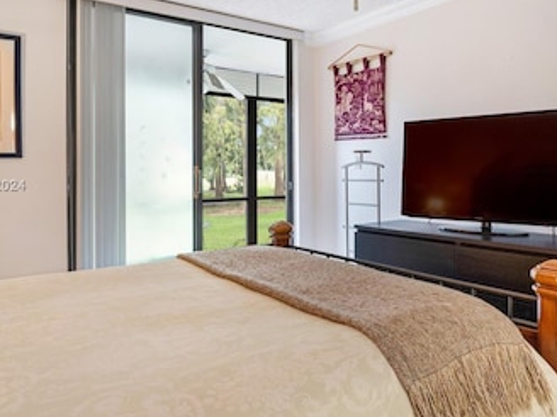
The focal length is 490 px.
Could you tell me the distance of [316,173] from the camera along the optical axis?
4.70 m

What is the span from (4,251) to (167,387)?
9.74ft

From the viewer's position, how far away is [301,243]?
4722 millimetres

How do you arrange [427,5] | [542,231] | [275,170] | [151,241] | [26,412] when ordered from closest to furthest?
[26,412] < [542,231] < [427,5] < [151,241] < [275,170]

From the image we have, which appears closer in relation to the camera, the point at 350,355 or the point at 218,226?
the point at 350,355

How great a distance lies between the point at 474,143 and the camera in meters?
2.80

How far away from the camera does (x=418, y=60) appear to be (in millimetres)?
3547

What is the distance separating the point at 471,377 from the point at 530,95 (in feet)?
7.34

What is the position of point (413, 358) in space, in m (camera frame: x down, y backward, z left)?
(0.35, -1.14, -0.32)

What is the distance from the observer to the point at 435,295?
1.42 metres

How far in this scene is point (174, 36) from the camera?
4.05m

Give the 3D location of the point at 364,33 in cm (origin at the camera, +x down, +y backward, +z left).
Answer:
(-151, -406, -75)

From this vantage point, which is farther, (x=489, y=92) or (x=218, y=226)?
(x=218, y=226)

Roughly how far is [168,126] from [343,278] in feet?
9.13

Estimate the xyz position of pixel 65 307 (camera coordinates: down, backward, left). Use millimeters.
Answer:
(293, -1596, 621)

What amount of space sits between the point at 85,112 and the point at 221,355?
9.81 feet

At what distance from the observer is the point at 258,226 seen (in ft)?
16.5

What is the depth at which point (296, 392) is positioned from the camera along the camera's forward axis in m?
0.99

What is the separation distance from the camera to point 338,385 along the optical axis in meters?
1.03

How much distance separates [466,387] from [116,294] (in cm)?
115

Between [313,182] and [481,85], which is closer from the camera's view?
[481,85]

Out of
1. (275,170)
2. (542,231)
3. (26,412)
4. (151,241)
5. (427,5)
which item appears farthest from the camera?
(275,170)

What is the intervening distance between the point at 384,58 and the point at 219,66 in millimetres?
1795
